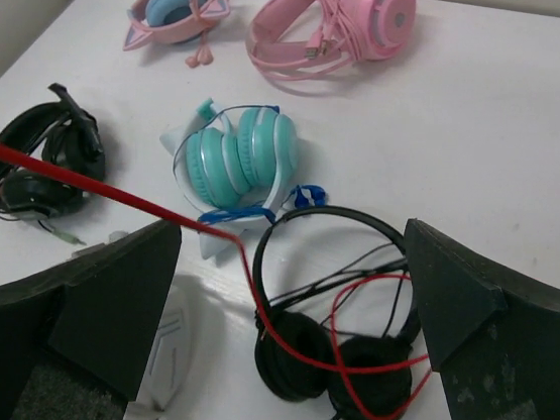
Q: As the wrist camera sees it, which direction, left or right, brings the gripper toward contact with the black headset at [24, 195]?
A: Left.
Q: Tapping the black headset on its left edge sends it which way, toward the centre or away from the centre of the image?
A: Toward the centre.
